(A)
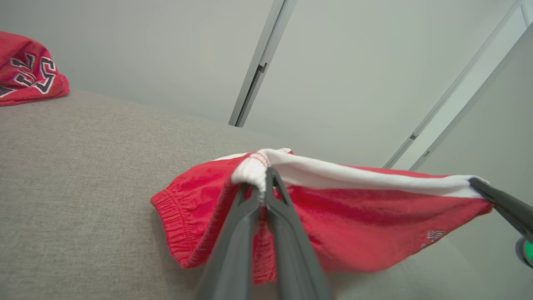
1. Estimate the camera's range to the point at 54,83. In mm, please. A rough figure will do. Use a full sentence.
The point at 54,83 lies at roughly 282 mm from the camera.
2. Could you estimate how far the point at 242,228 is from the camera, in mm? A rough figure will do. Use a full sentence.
The point at 242,228 has a depth from the camera of 67 mm.
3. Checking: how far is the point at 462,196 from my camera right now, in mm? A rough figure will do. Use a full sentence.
Seen from the camera, the point at 462,196 lies at a depth of 208 mm.
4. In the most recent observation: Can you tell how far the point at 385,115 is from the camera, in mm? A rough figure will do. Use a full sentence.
Seen from the camera, the point at 385,115 lies at a depth of 1009 mm.
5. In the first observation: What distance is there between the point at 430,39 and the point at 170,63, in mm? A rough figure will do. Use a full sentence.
A string stretched from the point at 430,39 to the point at 170,63 would measure 1027 mm.
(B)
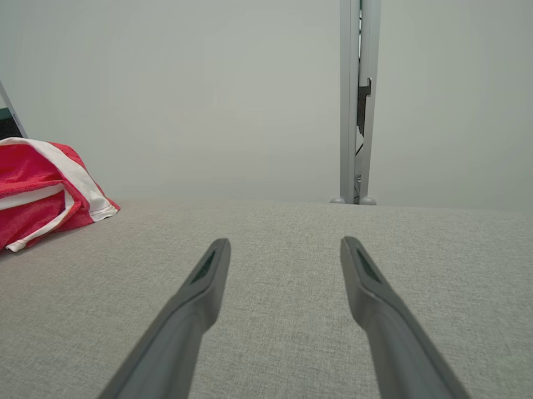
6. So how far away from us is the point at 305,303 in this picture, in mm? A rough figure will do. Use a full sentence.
The picture puts the point at 305,303 at a depth of 208 mm.
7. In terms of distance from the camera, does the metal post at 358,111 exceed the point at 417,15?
Yes
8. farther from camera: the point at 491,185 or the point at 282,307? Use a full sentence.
Between the point at 491,185 and the point at 282,307, the one lying at greater depth is the point at 491,185.
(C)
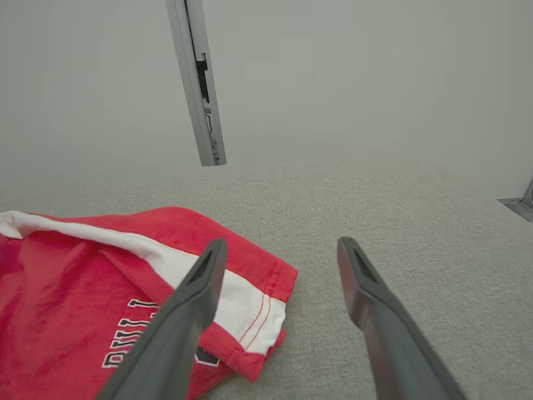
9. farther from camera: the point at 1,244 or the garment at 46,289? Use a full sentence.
In terms of distance to the camera, between the point at 1,244 and the garment at 46,289 the larger belongs to the point at 1,244.
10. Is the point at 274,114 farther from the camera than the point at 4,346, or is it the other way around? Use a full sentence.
As for the point at 274,114 and the point at 4,346, the farther away is the point at 274,114.
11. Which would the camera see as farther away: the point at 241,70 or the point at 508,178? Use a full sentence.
Checking the point at 241,70 against the point at 508,178, the farther from the camera turns out to be the point at 508,178.
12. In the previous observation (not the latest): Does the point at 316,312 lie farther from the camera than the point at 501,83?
No
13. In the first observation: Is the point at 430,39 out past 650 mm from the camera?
Yes
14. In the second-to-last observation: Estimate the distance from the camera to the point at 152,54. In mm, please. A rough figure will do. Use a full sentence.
The picture puts the point at 152,54 at a depth of 624 mm.
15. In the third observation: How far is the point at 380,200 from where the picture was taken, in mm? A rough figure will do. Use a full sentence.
The camera sees the point at 380,200 at a depth of 315 mm.
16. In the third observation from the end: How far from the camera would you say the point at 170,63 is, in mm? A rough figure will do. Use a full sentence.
The camera's distance to the point at 170,63 comes out to 603 mm.
